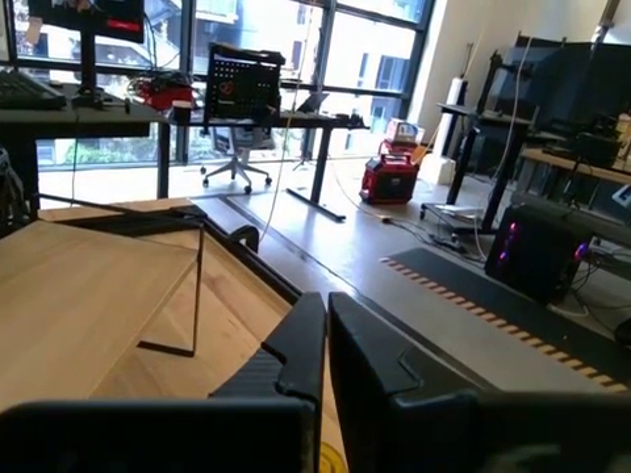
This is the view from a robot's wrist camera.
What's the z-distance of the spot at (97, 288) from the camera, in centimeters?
37.3 cm
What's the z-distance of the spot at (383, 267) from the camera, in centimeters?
284.4 cm
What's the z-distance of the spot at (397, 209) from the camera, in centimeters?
398.0 cm
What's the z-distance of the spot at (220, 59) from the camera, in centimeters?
228.7 cm
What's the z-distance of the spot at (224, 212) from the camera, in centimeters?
325.2 cm
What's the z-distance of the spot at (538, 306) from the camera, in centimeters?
270.2 cm
